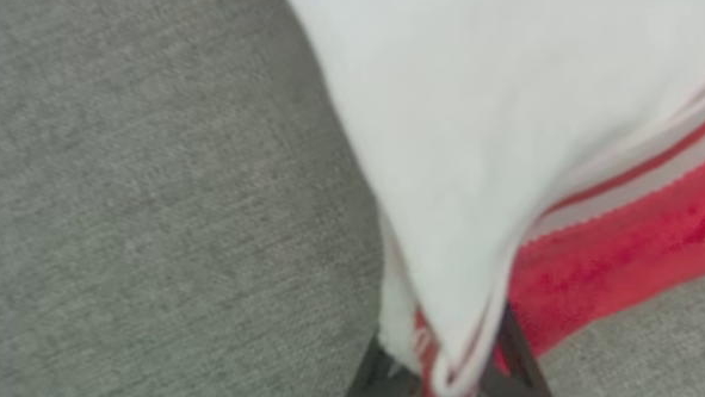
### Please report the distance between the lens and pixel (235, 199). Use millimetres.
114 millimetres.

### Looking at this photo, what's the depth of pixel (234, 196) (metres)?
0.114 metres.

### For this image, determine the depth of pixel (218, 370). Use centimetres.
11.2 centimetres.

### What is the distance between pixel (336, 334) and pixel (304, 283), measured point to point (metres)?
0.012 metres.

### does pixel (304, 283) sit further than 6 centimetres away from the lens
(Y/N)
Y.

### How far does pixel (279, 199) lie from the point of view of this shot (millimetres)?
114 millimetres.

